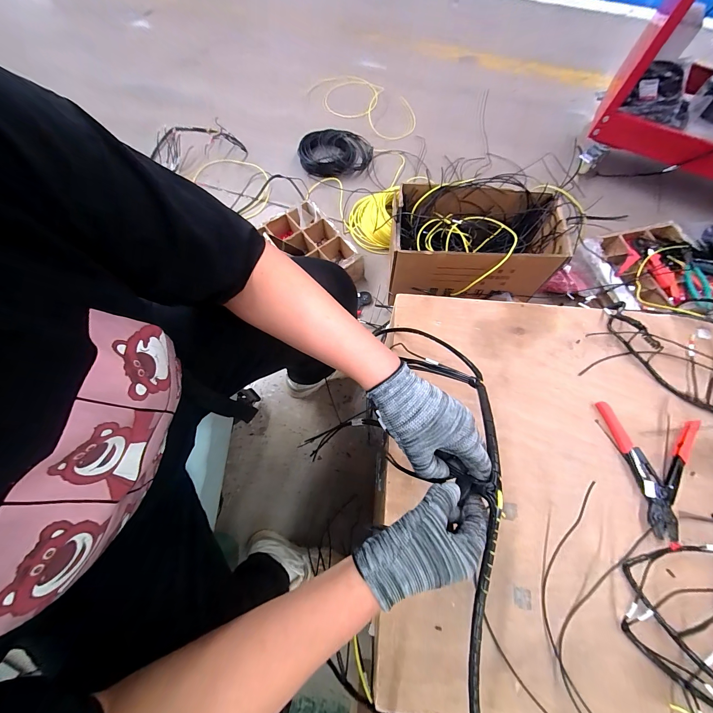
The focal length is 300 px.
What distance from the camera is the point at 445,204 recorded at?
2.539ft

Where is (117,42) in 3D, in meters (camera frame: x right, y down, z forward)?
(-1.074, -1.413, 1.362)

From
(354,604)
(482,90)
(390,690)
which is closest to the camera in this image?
(354,604)

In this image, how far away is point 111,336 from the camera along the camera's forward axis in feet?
0.67

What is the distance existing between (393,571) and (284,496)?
1.832 feet

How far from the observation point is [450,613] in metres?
0.41

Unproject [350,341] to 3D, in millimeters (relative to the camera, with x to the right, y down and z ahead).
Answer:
(-6, -14, 301)

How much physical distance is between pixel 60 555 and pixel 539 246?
3.163ft

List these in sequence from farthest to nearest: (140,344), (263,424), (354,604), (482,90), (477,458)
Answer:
(482,90)
(263,424)
(477,458)
(354,604)
(140,344)

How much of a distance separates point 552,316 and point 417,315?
9.88 inches

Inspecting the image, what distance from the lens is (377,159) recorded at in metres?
1.14

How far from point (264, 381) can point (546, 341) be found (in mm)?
663

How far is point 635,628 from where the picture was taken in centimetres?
39.3

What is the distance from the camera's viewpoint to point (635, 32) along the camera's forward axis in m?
1.41

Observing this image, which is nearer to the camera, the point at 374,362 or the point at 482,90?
the point at 374,362

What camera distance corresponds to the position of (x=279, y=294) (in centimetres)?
30.9

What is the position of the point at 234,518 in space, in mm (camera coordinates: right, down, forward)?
(-288, 384, 716)

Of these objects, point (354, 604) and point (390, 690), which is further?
point (390, 690)

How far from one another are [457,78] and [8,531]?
161.8cm

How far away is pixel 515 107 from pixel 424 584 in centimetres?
161.9

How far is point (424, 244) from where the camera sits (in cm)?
79.5

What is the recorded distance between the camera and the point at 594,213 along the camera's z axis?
1.02 metres

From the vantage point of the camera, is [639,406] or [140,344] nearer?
[140,344]
